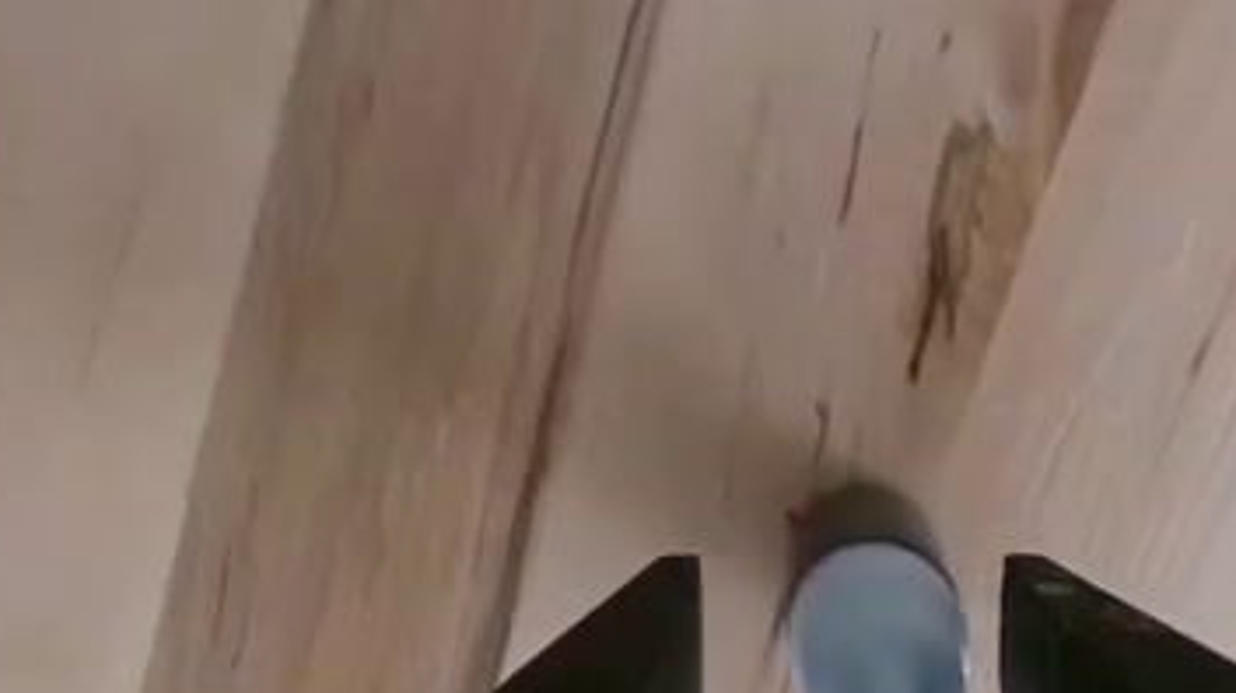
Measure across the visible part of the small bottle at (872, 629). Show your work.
Physical span ~ 1.6 cm
Endpoints: (794, 655), (957, 601)
Span in the image = sqrt((957 - 794)**2 + (655 - 601)**2) = 172 px
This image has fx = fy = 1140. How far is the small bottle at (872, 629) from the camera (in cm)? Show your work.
Distance from the camera = focal length * physical span / span in the image = 1140 * 1.6 / 172 = 10.6 cm
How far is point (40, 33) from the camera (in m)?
0.13
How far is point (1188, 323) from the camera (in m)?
0.13
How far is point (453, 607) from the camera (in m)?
0.14
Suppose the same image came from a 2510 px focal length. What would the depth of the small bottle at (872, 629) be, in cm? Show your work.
Distance from the camera = focal length * physical span / span in the image = 2510 * 1.6 / 172 = 23.3 cm
